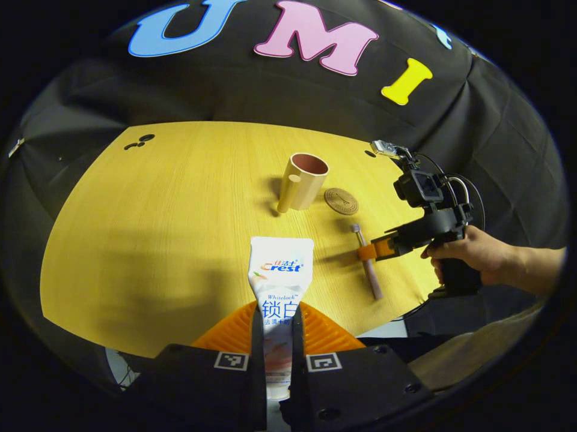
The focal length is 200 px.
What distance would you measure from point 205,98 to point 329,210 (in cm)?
50.0

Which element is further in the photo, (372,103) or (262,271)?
(372,103)

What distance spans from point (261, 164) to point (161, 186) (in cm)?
25.0

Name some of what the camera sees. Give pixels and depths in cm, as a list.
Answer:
- table [149, 239]: 26.0 cm
- coaster [341, 201]: 44.7 cm
- toothpaste [280, 282]: 12.2 cm
- cup [302, 181]: 32.1 cm

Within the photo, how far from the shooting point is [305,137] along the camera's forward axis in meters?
0.638

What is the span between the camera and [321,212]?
15.97 inches

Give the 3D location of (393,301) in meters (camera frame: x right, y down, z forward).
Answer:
(0.212, 0.190, 0.305)

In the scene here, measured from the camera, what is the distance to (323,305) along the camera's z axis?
0.271 meters

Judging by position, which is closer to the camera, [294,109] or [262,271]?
[262,271]

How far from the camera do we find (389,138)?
0.683 m

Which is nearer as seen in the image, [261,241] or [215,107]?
[261,241]

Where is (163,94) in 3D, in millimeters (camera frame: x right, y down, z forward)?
(-354, -406, 356)

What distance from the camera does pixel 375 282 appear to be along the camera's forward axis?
314 millimetres

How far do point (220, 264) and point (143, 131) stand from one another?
0.575 metres

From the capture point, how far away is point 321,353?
7.0 centimetres

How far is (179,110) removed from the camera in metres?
0.430

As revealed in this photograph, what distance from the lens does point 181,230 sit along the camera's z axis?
0.291 meters

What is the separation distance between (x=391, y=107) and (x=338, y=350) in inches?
31.28
